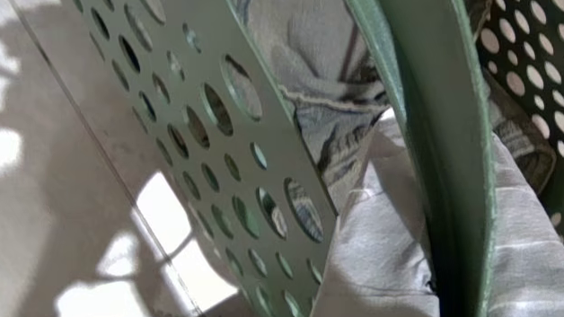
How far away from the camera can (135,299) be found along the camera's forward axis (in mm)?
535

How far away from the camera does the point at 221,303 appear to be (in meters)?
0.554

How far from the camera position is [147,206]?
53.9cm

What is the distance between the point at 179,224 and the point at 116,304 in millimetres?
84

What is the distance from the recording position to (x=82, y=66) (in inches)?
20.04

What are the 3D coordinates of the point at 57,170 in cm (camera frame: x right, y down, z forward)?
(-18.0, 0.9, 52.0)

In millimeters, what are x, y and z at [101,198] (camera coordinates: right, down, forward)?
(-149, 33, 530)

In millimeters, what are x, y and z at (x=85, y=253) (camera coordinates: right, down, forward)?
(-159, 79, 524)

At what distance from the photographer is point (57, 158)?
520mm

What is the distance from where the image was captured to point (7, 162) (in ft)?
1.669

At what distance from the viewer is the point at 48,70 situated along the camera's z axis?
0.511 m

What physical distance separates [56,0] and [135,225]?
19.5 centimetres

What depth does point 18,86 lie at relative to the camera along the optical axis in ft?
1.670

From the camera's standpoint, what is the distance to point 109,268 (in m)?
0.530
